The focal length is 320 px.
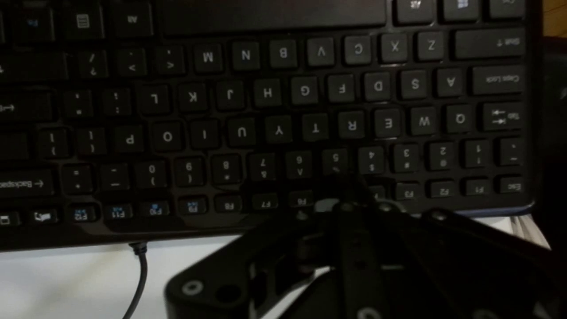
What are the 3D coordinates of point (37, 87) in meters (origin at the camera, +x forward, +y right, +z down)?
(0.164, -0.125, -0.037)

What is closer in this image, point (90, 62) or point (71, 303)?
point (90, 62)

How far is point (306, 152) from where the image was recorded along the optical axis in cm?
16.9

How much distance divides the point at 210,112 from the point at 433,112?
116 millimetres

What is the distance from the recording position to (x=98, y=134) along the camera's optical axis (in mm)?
166

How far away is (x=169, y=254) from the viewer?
20.2cm

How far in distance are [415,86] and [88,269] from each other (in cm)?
21.9

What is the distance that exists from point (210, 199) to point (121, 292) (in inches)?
3.64

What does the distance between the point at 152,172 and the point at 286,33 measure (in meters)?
0.100

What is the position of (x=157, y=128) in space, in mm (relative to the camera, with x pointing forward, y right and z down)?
(167, -66, -16)

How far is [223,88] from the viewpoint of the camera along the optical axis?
0.165m

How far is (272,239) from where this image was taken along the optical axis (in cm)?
10.6

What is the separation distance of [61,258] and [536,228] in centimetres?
47.3

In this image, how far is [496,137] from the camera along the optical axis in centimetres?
17.5

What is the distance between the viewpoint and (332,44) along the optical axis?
0.538 feet

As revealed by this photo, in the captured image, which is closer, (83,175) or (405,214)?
(405,214)

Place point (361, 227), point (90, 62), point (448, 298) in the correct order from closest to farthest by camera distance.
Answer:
point (448, 298)
point (361, 227)
point (90, 62)

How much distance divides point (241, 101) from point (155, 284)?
0.128 m

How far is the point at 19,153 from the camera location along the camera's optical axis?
0.540ft

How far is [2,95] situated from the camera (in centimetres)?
16.2

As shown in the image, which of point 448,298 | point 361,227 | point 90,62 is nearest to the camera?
point 448,298

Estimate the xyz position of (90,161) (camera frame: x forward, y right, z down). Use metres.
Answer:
(0.169, -0.101, 0.001)

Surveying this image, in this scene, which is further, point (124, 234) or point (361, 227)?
point (124, 234)
